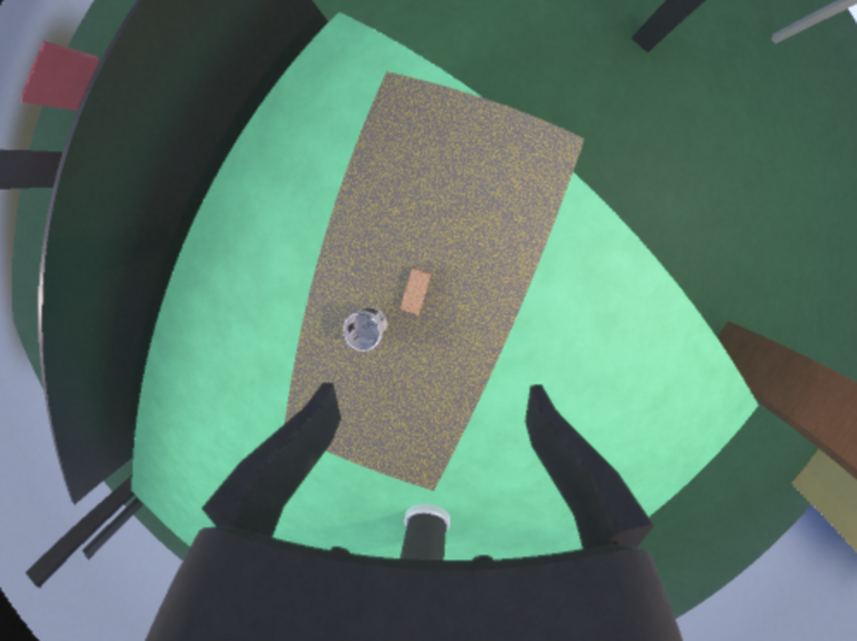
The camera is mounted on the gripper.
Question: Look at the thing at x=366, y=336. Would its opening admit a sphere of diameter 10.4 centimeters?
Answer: No.

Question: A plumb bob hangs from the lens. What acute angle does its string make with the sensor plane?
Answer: 73 deg.

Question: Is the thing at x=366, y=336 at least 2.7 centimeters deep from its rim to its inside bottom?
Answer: Yes.

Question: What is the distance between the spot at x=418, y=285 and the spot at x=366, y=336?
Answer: 11.4 centimeters.

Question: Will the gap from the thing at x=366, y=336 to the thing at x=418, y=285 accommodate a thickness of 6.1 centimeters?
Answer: No.

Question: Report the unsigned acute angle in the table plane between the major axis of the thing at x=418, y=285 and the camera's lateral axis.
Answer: 73 deg.

